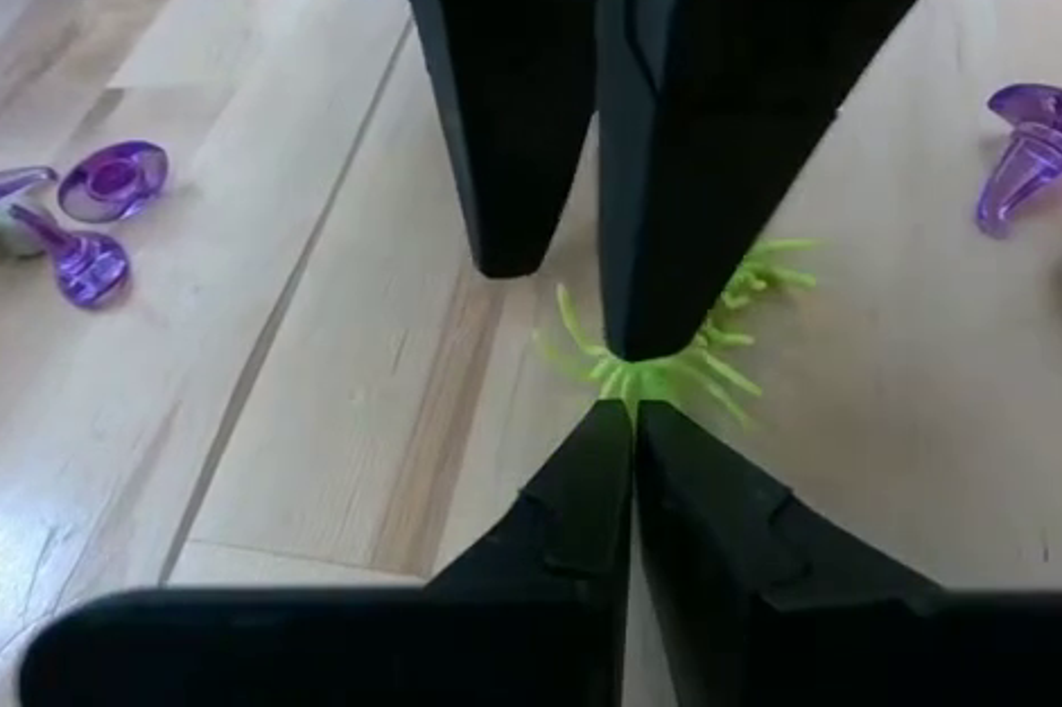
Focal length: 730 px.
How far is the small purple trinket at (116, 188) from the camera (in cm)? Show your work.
True size ≈ 1.5 cm
Edge pixels: (103, 149), (125, 215)
Size in pixels = sqrt((125 - 103)^2 + (215 - 149)^2) = 70 px
Distance from the camera = focal length * true size / size in pixels = 730 * 1.5 / 70 = 15.6 cm
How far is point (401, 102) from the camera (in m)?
0.167
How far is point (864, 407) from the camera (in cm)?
10.7
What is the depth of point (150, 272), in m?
0.154
